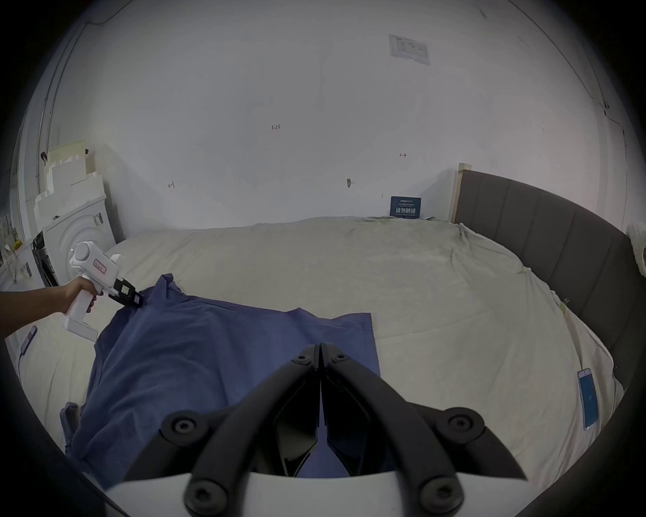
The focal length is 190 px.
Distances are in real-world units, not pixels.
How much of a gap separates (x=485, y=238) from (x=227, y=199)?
3.859 ft

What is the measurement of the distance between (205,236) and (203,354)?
676mm

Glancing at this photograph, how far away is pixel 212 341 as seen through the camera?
0.290m

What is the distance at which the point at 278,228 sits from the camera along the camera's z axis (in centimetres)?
80.8

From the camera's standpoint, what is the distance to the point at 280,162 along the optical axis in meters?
0.834

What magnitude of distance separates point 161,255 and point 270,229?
19.15 inches

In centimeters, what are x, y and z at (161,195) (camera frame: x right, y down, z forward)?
(-95.1, -37.2, 85.0)

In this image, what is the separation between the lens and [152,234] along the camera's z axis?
861mm

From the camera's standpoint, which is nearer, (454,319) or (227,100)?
(454,319)

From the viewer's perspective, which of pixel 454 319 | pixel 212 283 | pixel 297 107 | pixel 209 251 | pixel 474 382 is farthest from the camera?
pixel 297 107

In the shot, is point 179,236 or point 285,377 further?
point 179,236

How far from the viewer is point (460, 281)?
42.7cm

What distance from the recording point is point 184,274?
0.492 metres

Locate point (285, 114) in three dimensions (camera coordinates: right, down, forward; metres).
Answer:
(-0.171, -0.661, 0.728)

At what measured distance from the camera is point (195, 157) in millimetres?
780

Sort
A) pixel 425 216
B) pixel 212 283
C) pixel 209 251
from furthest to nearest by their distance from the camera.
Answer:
pixel 425 216, pixel 209 251, pixel 212 283

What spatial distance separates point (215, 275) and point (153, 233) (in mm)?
838

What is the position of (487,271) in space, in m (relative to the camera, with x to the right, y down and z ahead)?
(0.493, 0.037, 0.446)

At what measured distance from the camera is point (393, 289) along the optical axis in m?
0.425

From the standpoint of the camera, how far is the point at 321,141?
0.796 m

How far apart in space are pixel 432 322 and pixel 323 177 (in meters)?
0.776

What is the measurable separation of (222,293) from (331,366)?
41.9 centimetres

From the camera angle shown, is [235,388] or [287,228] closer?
[235,388]
